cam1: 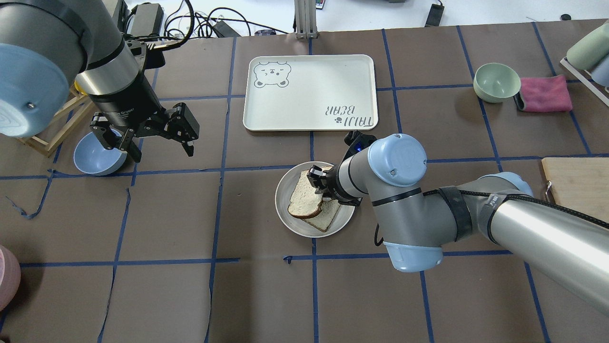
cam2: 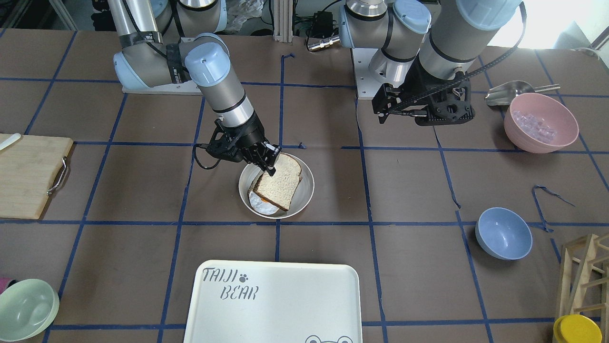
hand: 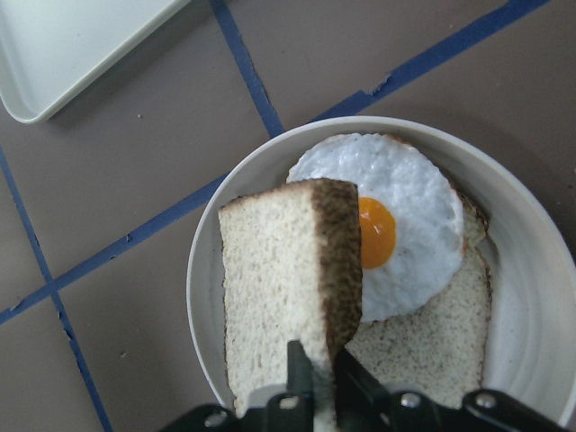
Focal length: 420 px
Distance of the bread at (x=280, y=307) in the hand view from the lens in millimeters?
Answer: It's roughly 156 mm from the lens.
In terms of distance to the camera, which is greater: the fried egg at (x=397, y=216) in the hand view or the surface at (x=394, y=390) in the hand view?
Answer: It's the fried egg at (x=397, y=216) in the hand view.
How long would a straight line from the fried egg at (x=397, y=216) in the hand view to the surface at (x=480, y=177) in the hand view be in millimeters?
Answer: Somewhere around 39 mm.
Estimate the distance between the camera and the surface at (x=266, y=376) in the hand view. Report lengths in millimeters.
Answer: The depth is 166 mm.
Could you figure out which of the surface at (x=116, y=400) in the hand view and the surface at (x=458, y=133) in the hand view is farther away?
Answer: The surface at (x=116, y=400) in the hand view is deeper.
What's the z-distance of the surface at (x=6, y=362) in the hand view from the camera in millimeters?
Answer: Roughly 380 mm.
